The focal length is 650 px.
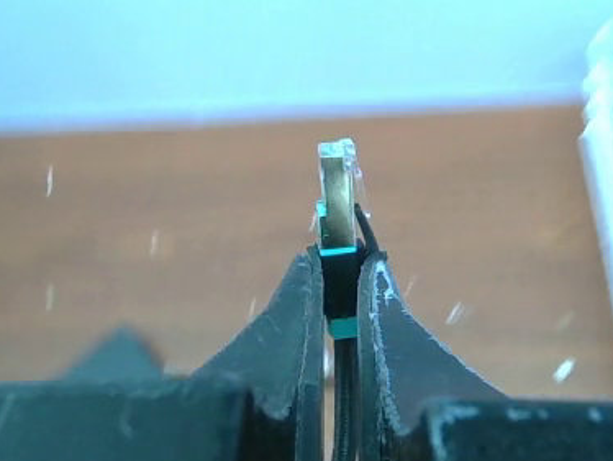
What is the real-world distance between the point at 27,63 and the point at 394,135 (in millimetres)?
369

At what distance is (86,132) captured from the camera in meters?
0.701

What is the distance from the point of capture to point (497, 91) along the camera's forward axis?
61.2 centimetres

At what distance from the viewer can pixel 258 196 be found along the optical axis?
615mm

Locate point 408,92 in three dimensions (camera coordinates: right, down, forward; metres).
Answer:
(0.101, -0.136, 0.626)

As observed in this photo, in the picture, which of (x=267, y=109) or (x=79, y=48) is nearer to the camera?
(x=79, y=48)

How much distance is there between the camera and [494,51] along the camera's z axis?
569mm

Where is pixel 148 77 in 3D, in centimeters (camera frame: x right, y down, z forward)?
(-15.7, -15.2, 64.4)

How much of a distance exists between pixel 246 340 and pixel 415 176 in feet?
1.681

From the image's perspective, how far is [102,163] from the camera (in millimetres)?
673

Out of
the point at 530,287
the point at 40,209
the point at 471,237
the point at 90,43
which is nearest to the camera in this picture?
the point at 530,287

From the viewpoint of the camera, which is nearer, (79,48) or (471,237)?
(471,237)

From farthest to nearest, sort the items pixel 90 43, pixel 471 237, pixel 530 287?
pixel 90 43
pixel 471 237
pixel 530 287

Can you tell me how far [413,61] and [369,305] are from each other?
1.677 feet

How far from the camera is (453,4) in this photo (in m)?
0.529

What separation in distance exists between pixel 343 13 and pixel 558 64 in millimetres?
206

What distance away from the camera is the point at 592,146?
0.566 meters

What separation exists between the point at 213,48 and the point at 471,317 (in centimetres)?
33.6

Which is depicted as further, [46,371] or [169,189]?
[169,189]

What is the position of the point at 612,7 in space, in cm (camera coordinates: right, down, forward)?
(25.7, -18.7, 51.4)

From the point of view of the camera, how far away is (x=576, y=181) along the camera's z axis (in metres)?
0.559

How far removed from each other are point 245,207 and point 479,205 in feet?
0.708

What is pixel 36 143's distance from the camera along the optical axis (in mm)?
706
